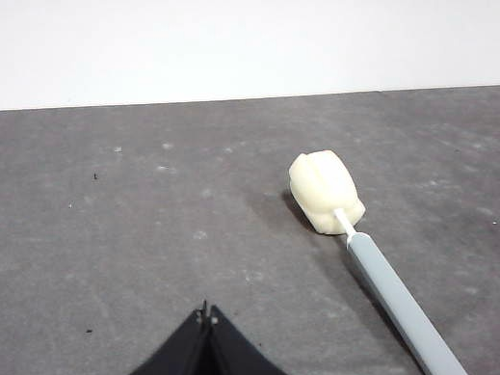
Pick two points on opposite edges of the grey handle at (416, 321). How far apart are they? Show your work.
Real size ≈ 1.9 cm
Endpoints: (400, 333), (425, 316)
Size in pixels = √((425 - 400)² + (333 - 316)²) = 30 px
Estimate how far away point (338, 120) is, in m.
0.67
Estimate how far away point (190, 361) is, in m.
0.10
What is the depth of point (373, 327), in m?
0.30
